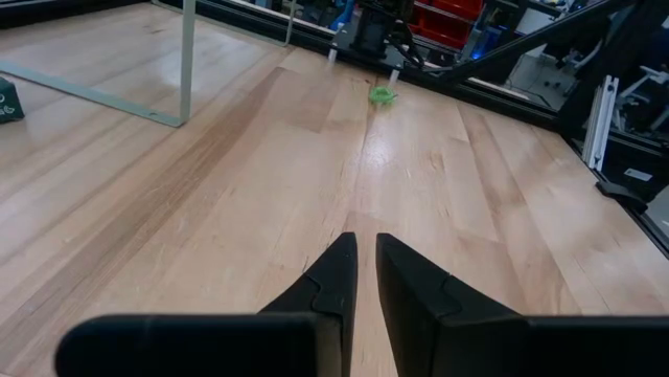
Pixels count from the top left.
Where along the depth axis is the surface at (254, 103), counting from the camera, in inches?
Relative to the camera, the surface at (254, 103) sits at a depth of 14.4 in.
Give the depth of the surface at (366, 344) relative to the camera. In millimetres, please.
The surface at (366, 344) sits 183 mm from the camera.
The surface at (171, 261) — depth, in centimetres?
The depth of the surface at (171, 261) is 19.1 cm.
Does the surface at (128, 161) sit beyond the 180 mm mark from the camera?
yes
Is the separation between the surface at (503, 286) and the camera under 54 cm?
yes
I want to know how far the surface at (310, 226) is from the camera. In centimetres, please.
In camera coordinates, the surface at (310, 226) has a depth of 24.3 cm.
